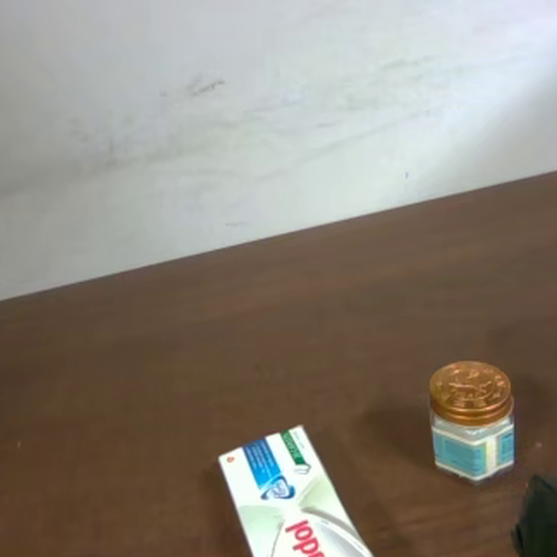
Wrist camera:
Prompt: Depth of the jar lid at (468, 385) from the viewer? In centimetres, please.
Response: 27.9

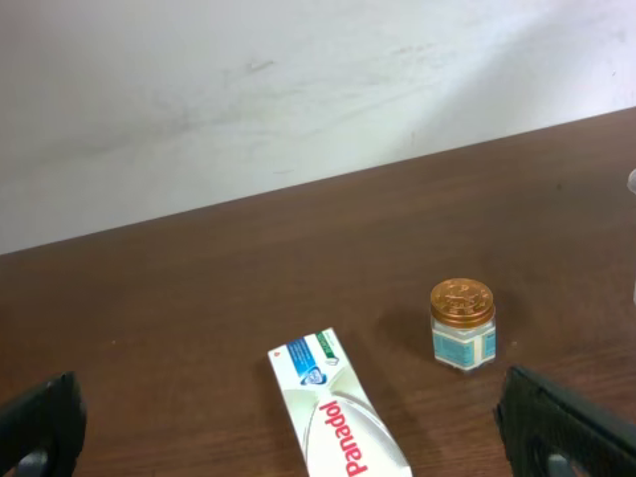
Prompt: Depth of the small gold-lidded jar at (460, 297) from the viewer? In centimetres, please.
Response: 27.7

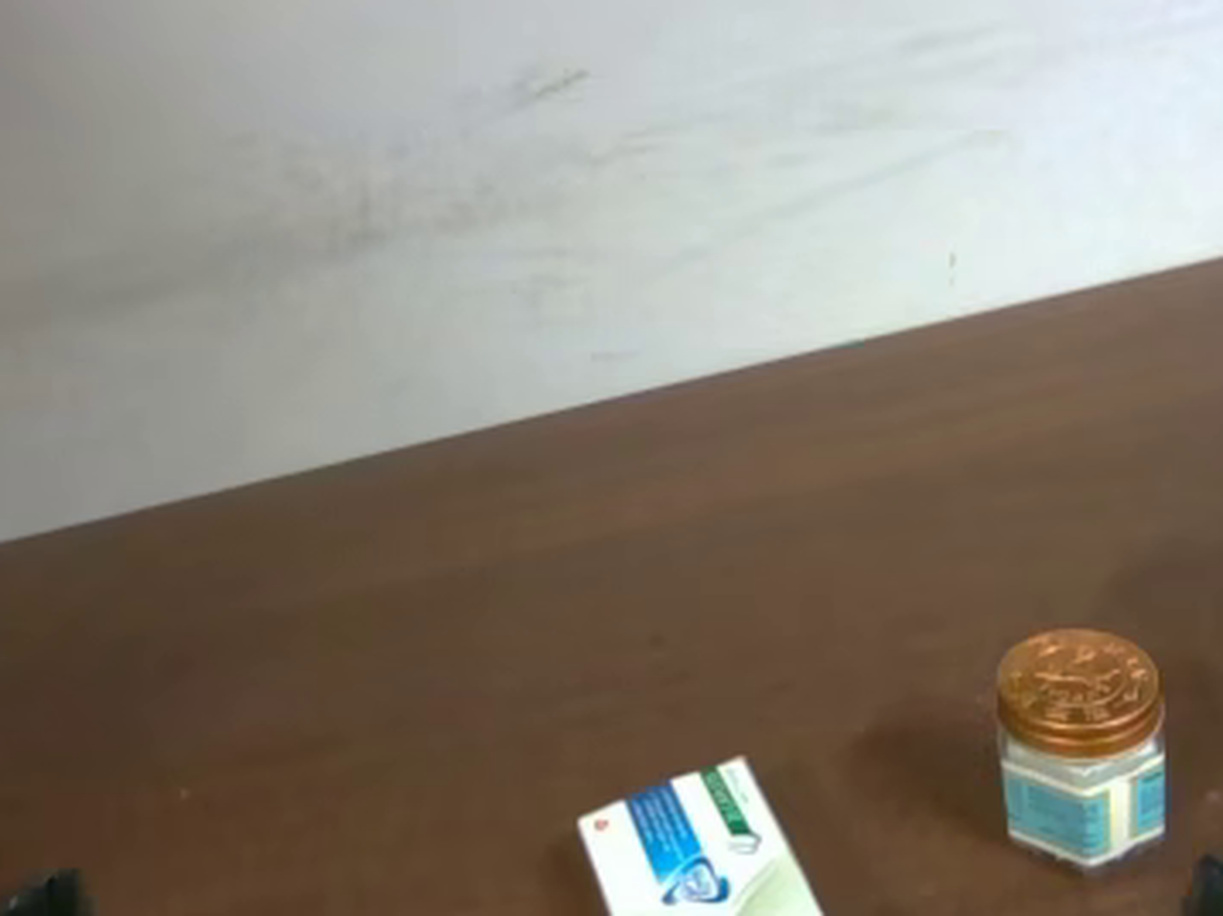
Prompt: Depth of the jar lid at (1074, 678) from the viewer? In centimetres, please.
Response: 27.8

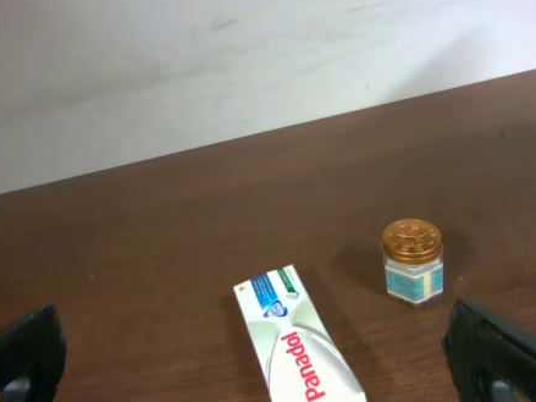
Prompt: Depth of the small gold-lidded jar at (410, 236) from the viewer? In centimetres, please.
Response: 27.7

